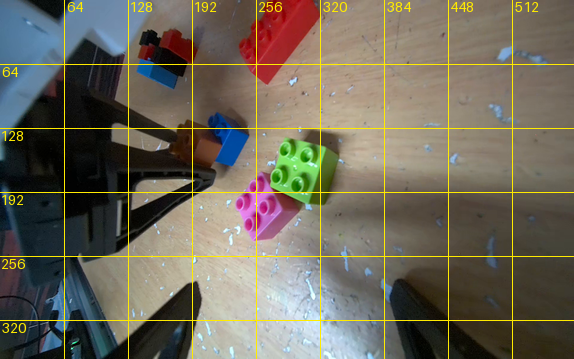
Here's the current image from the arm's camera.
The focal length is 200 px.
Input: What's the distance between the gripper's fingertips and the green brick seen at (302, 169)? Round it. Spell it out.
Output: Six centimetres
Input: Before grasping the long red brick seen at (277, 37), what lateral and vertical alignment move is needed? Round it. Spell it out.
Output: Left by one centimetre, up by eleven centimetres
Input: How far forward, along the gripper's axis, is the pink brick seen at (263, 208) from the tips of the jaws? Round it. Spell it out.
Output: Four centimetres
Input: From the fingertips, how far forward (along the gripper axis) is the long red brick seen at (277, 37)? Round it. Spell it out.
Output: Eleven centimetres
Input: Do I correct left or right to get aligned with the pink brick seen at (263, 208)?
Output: Left
